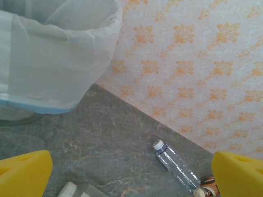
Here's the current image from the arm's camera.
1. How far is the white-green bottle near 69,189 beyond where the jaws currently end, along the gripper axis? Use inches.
4.9 inches
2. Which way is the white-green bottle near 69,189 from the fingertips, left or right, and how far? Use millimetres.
left 115 millimetres
